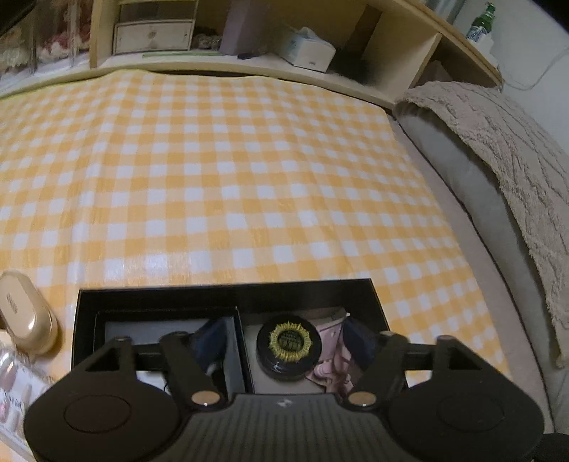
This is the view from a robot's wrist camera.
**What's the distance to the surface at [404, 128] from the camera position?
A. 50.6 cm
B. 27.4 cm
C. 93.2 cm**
A

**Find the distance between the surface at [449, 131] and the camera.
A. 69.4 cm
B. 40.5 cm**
B

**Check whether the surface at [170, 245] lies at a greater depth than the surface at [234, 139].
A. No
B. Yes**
A

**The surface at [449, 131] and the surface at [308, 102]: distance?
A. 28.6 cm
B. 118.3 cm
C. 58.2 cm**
A

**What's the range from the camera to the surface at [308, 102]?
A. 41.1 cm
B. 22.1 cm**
A

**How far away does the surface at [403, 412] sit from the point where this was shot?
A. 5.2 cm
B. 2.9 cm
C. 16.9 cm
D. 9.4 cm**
A

